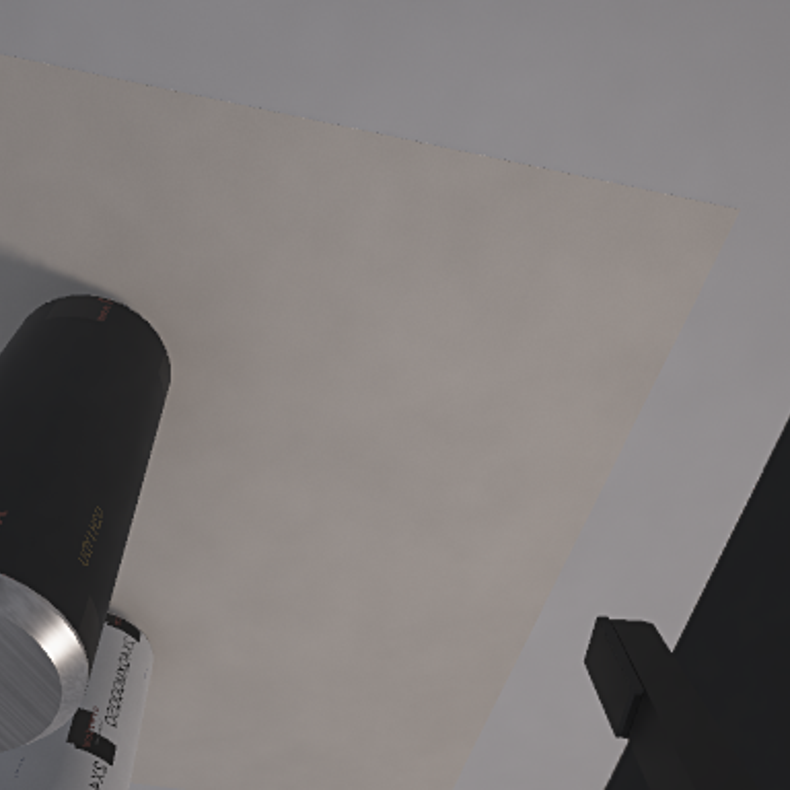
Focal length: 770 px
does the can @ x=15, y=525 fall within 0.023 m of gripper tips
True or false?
false
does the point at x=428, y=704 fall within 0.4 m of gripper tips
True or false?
true
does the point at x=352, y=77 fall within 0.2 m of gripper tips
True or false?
true
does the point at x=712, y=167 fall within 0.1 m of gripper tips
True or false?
false
